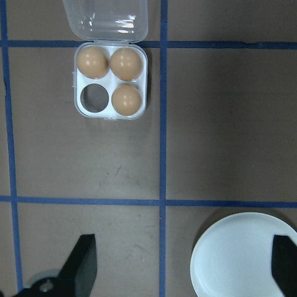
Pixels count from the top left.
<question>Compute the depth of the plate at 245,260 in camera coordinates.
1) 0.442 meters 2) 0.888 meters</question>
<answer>1</answer>
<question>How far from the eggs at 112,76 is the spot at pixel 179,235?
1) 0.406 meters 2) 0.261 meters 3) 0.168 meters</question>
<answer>2</answer>
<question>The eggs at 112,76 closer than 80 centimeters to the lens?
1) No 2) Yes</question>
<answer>2</answer>
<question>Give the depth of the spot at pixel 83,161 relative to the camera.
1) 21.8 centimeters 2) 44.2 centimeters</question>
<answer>2</answer>
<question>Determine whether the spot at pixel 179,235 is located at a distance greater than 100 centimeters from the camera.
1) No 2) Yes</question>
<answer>1</answer>
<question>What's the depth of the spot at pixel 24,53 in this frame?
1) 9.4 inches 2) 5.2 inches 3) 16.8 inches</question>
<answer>3</answer>
